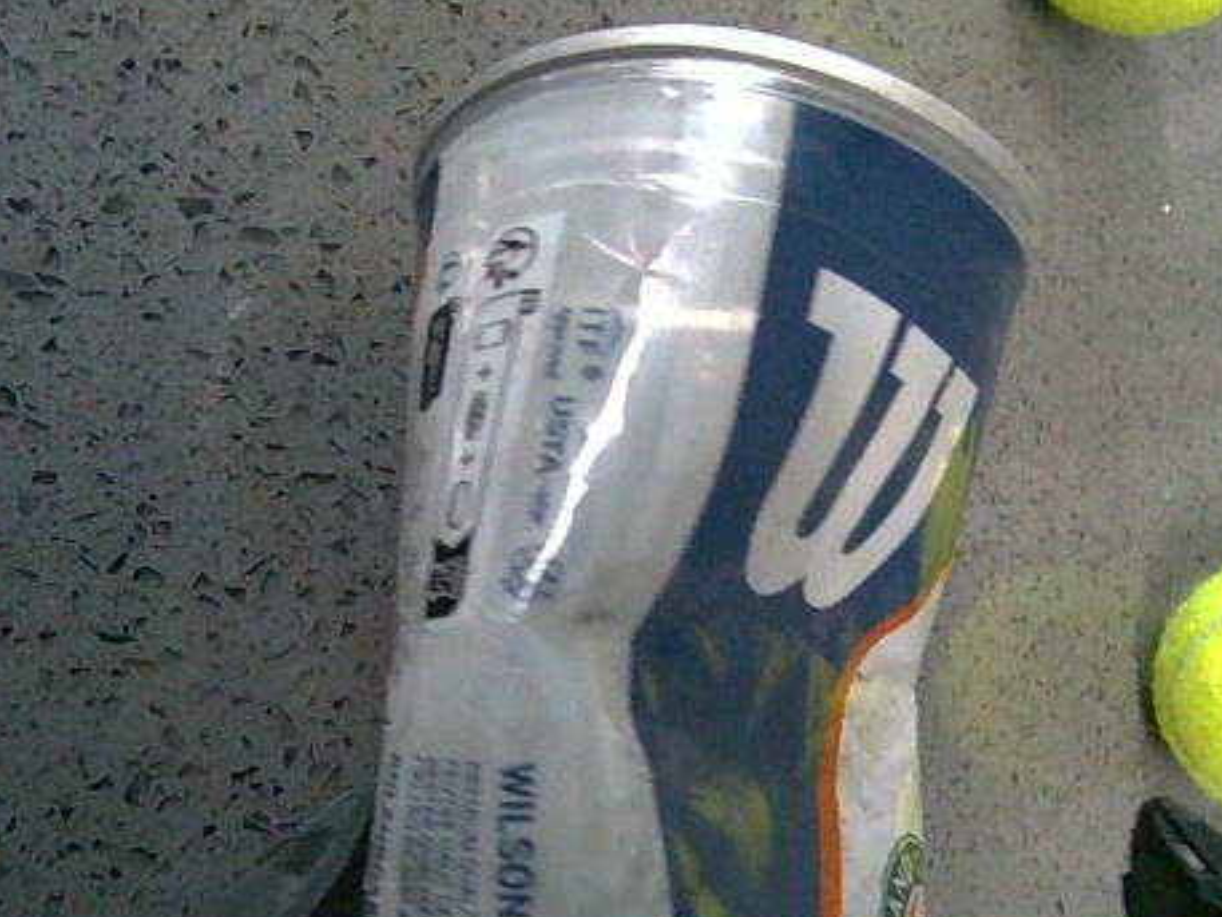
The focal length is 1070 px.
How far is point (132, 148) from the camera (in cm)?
12.2
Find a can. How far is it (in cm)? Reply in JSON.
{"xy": [725, 257], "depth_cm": 8.4}
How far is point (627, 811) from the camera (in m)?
0.079
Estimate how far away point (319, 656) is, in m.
0.133
